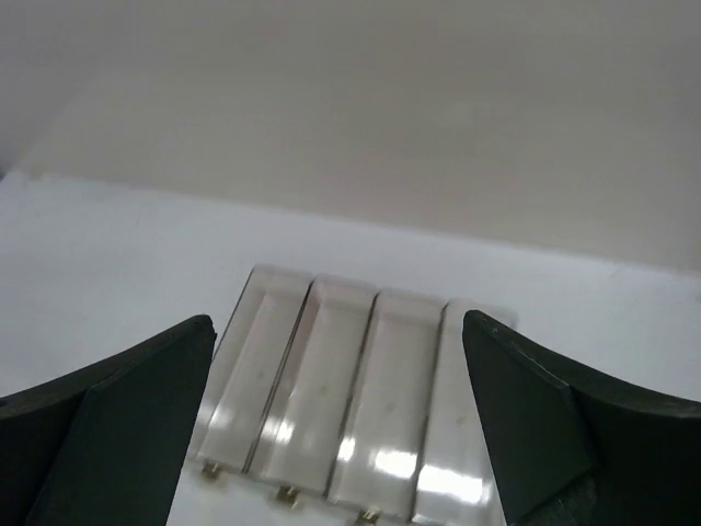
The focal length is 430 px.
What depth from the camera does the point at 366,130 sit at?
0.482m

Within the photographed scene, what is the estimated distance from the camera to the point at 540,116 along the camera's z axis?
418 mm

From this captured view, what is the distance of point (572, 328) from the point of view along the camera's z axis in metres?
0.526

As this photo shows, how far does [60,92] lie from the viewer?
54.1 cm

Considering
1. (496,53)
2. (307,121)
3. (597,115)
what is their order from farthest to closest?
1. (307,121)
2. (597,115)
3. (496,53)

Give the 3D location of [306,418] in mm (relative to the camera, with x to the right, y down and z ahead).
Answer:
(-53, 172, 488)

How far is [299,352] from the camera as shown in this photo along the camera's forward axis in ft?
1.741

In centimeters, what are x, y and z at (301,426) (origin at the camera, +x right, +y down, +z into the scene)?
(-5.7, 18.0, 48.3)

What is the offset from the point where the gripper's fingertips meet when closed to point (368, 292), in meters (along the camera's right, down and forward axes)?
(0.026, 0.015, 0.419)

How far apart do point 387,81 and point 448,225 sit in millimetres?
230

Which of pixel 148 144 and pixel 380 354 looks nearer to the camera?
pixel 380 354

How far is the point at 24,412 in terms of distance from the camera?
0.069 metres

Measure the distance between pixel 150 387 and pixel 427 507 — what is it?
41.4cm

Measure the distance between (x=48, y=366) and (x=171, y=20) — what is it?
0.438 metres

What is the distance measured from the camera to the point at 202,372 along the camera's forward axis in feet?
0.453

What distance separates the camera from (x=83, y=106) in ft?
1.812

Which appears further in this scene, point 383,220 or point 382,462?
point 383,220

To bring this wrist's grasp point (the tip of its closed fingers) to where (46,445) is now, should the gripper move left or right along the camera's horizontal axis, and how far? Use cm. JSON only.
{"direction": "left", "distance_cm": 4.4}

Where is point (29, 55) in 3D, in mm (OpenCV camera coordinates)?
(-377, -245, 499)

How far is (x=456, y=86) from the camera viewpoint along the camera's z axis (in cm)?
41.0

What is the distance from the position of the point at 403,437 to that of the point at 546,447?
1.359 feet

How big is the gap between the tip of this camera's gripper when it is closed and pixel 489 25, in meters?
0.324

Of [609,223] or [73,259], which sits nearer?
[609,223]

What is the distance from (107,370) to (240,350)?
0.458 metres

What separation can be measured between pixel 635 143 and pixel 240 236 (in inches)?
19.51

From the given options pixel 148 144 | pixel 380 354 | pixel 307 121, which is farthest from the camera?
pixel 148 144

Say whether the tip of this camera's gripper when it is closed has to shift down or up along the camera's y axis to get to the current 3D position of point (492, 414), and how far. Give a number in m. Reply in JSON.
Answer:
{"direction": "down", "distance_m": 0.022}
